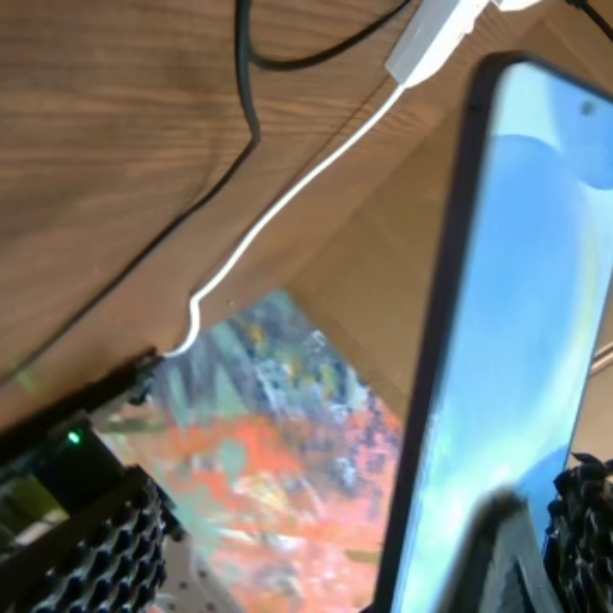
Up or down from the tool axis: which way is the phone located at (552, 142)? You'd move up.
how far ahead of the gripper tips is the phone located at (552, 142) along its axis Approx. 5.5 cm.
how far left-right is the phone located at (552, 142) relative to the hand My estimate is 4.7 cm to the right.
